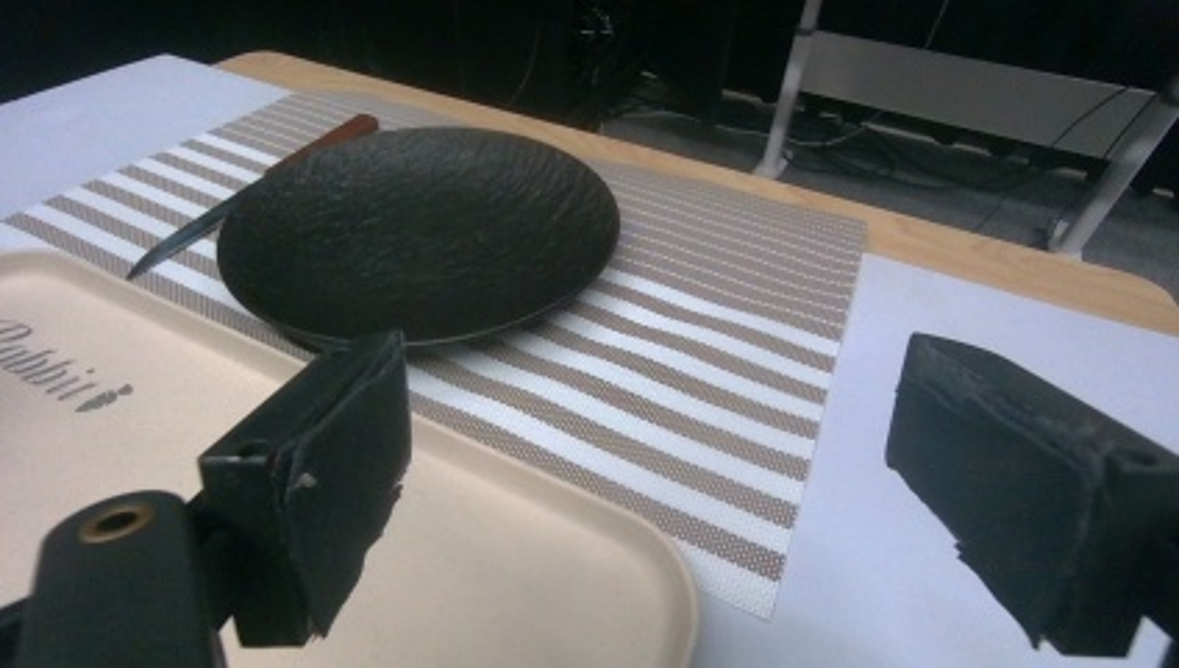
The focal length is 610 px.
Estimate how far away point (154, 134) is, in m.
0.430
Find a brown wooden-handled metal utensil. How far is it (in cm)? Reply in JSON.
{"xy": [190, 235], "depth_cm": 34.0}
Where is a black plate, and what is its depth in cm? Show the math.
Pixel: (432, 229)
Endpoints: (221, 236), (615, 236)
Apparent span = 615 - 221 = 394 px
Physical span: about 20.1 cm
Distance from the camera = focal length * physical span / apparent span = 610 * 20.1 / 394 = 31.1 cm
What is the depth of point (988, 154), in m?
1.846
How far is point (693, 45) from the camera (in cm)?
166.4
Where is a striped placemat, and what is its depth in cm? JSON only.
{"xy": [652, 393], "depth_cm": 27.0}
